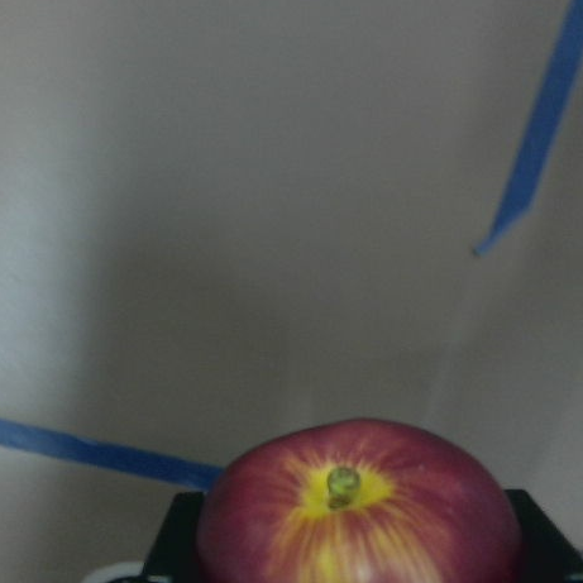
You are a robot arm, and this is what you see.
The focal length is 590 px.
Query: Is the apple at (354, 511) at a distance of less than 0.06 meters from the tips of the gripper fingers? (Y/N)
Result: Y
